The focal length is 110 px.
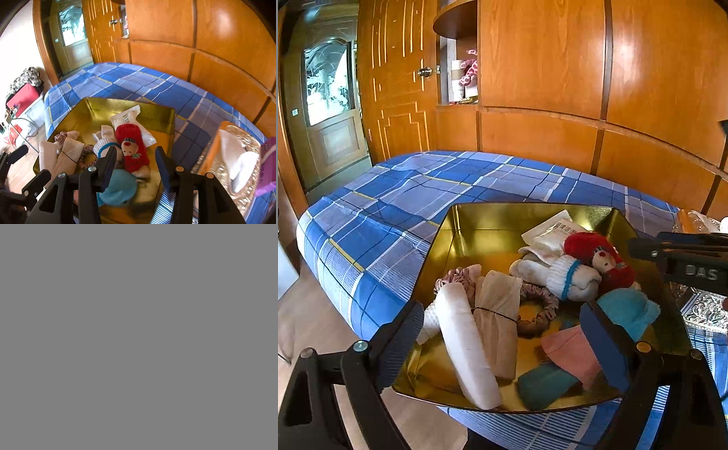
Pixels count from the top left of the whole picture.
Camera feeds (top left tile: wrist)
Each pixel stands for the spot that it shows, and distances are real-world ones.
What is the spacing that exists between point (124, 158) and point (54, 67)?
11.270 ft

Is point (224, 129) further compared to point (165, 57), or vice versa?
point (165, 57)

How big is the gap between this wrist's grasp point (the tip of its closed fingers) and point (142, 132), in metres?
0.077

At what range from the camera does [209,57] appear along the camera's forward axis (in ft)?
0.933

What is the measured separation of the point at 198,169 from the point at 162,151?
6.6cm

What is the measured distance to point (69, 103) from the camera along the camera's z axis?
14.94 inches

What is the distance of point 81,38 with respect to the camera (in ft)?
7.436

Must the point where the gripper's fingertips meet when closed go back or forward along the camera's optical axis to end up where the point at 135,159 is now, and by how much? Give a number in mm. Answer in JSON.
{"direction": "forward", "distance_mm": 33}

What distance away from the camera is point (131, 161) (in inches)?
6.34

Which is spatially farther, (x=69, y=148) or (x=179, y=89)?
(x=179, y=89)

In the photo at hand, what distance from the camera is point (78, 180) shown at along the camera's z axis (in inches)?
2.39

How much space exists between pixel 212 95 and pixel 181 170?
407 mm

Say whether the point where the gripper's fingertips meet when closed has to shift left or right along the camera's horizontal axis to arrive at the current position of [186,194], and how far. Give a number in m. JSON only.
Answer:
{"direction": "right", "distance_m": 0.030}

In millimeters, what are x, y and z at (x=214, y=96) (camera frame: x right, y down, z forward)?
(327, -101, 340)

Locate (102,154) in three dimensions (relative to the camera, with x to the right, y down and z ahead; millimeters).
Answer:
(-59, 60, 176)

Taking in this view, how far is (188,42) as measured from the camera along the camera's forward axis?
0.306 metres

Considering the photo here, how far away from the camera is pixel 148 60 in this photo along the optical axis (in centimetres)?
51.4

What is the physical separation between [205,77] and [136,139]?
39.7cm

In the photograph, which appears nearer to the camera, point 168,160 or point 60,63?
point 168,160

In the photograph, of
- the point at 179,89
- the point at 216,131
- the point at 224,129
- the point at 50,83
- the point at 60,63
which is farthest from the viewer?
the point at 60,63

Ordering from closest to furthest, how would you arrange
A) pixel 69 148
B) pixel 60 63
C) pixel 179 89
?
pixel 69 148
pixel 179 89
pixel 60 63

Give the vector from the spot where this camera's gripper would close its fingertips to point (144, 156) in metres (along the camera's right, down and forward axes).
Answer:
(0.014, 0.024, 0.040)

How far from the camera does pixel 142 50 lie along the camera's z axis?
488 millimetres

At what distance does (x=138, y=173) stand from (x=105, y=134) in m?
0.108

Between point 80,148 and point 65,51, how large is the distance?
343.1 cm

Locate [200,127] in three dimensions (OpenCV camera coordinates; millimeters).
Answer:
(176, 19, 249)

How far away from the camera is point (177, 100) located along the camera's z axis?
0.328 meters
